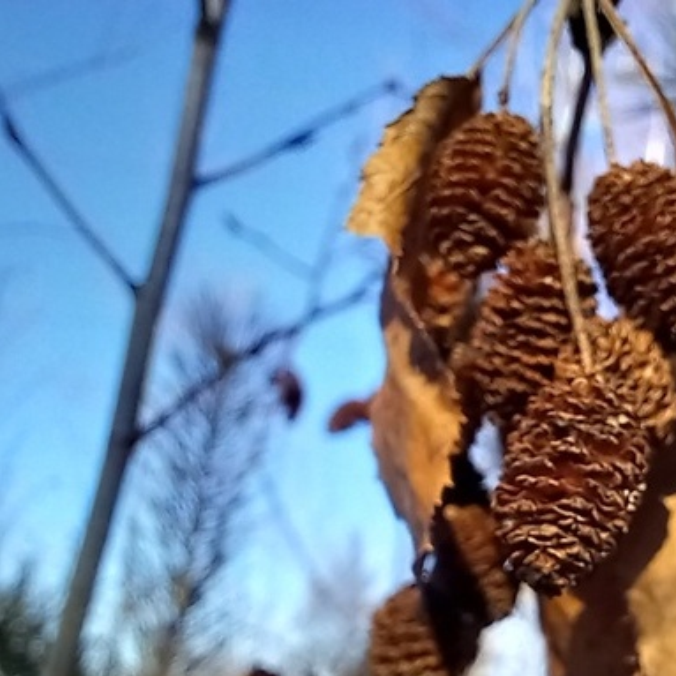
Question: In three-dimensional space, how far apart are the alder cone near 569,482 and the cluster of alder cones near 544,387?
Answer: 1 centimeter

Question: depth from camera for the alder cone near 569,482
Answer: 11 centimeters

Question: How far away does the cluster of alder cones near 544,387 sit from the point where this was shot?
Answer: 12 centimeters

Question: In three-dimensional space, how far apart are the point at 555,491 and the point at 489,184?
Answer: 3 centimeters

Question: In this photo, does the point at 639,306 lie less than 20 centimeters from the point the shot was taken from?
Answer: yes

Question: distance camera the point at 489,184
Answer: 13 centimeters

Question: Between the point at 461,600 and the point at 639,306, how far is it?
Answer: 3 centimeters

